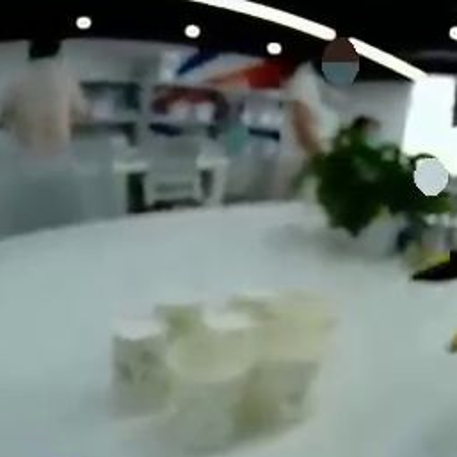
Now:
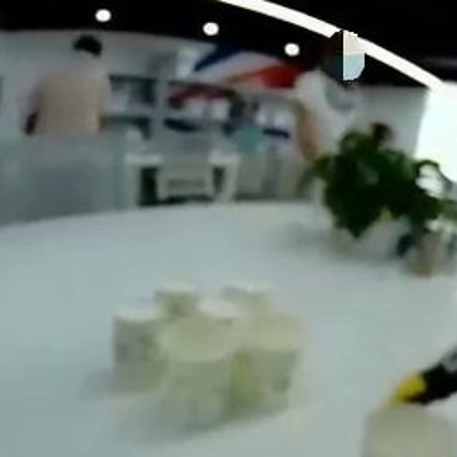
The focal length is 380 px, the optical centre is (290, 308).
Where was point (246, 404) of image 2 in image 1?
[260, 421]
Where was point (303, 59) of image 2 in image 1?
[286, 58]
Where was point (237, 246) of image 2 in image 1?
[233, 250]
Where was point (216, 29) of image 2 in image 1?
[197, 31]
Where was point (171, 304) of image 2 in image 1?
[172, 319]
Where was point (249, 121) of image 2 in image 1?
[235, 123]
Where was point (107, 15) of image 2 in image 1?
[87, 22]
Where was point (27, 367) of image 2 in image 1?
[24, 391]
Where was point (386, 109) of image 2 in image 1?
[371, 103]
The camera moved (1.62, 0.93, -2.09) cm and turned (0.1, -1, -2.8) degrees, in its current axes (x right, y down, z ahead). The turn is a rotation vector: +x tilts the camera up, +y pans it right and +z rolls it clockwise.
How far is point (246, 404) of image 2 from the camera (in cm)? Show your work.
Match in image 1: (260, 421)
Lens distortion: small
Without the rotation = (260, 421) rotated by (-0.1, 1, 2.8) degrees = (261, 420)
Shift in y = 420 − 404 = 16 px
Pixels from centre = 420 − 308 = 112 px
Depth = (focal length × move down − pixels from centre × move ahead) / shift = (380 × 0.93 − 112 × (-2.09)) / 16 = (353.4 − (-234.08)) / 16 = 587.48 / 16 = 36.7 cm
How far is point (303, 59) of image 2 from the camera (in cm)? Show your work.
Match in image 1: (286, 58)
Lens distortion: too large to triangulate
Estimated depth ≈ 536.4 cm
